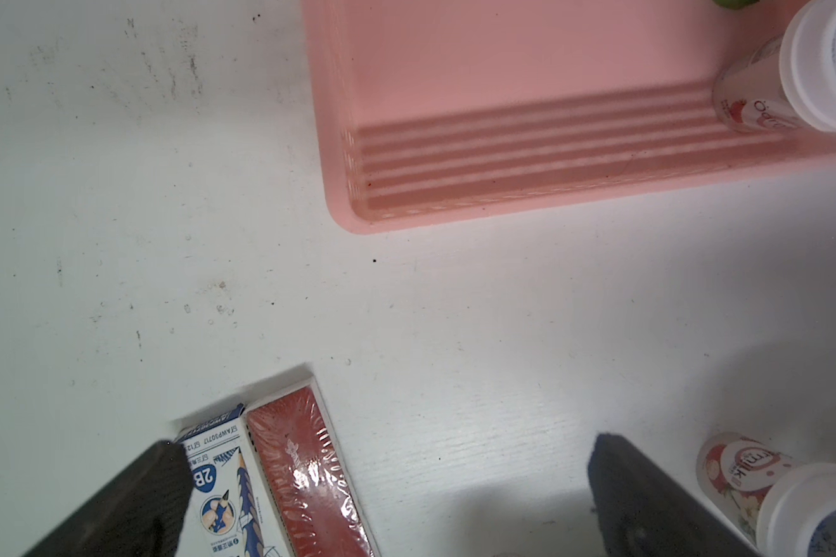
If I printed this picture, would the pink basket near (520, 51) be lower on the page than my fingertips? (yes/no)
No.
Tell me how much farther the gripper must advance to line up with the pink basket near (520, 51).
Approximately 9.7 inches.
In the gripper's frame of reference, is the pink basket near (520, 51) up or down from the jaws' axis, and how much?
Up: 2.0 inches.
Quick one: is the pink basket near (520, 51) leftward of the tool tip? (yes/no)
No.
